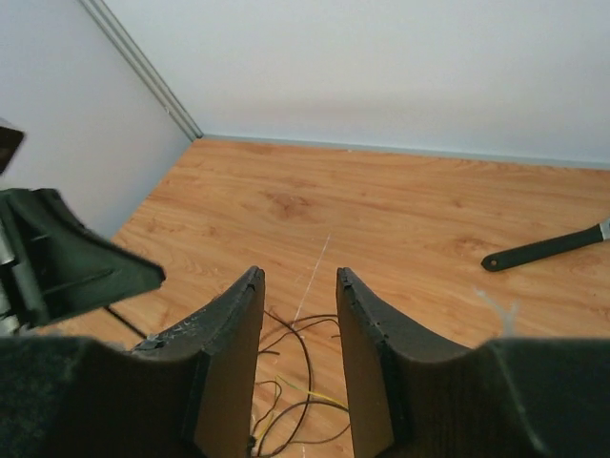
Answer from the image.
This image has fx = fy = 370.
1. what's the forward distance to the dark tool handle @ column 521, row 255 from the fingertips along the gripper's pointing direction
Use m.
0.179 m
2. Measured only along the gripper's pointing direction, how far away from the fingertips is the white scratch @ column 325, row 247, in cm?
27.1 cm
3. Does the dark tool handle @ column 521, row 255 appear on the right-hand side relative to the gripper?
yes
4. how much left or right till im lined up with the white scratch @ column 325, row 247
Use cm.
4.3 cm right
